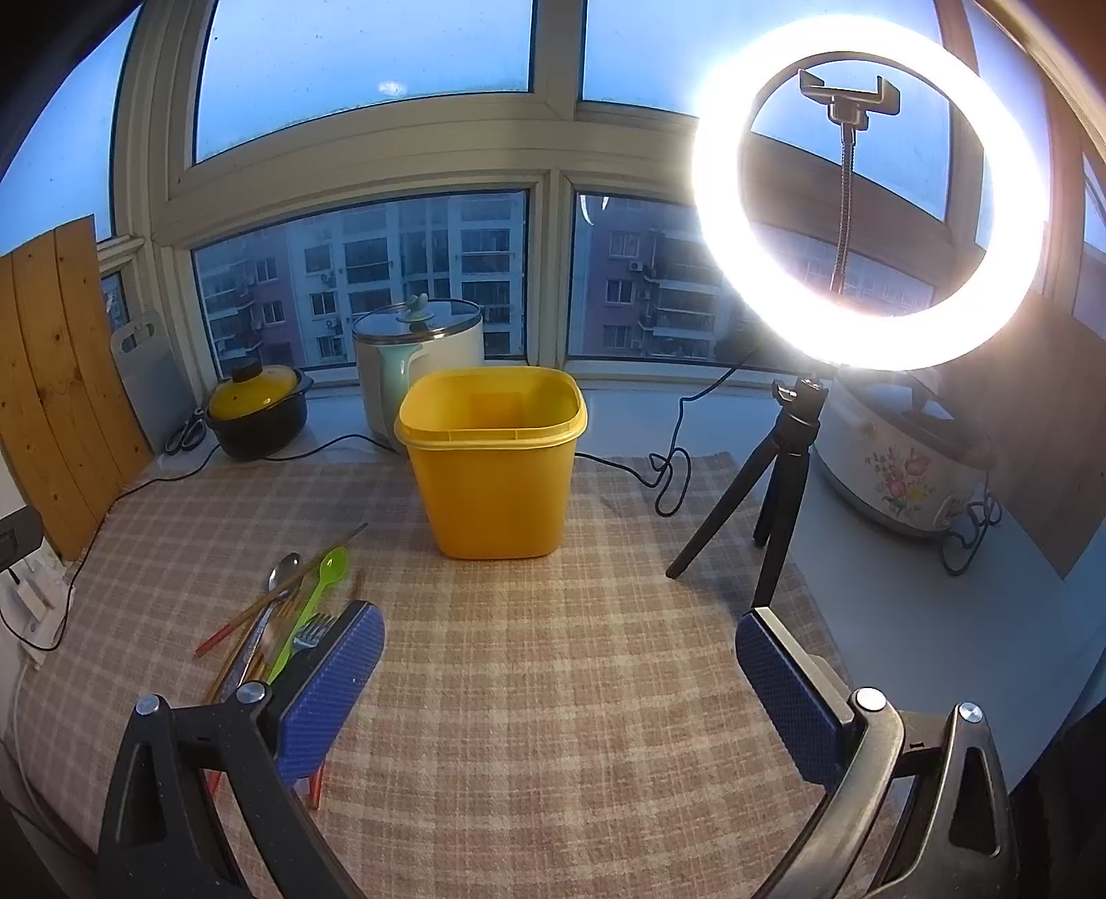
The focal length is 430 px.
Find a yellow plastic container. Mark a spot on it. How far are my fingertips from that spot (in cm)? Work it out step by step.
Where the fingertips would meet: at (558, 599), depth: about 12.9 cm
Yellow plastic container: at (489, 438), depth: about 28.7 cm
Forward = object depth - fingertip depth = 28.7 - 12.9 = 15.8 cm
Right of the fingertips: about -4.6 cm
Down from the fingertips: about -6.6 cm
Straight-line distance = sqrt(forward^2 + right^2 + down^2) = sqrt(15.8^2 + (-4.6)^2 + (-6.6)^2) = 17.7 cm
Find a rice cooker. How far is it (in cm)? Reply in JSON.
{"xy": [405, 341], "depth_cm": 42.9}
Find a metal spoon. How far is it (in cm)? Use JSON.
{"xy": [289, 563], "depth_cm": 34.1}
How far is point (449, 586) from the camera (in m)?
0.35
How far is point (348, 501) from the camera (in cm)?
43.1
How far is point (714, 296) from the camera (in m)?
0.64
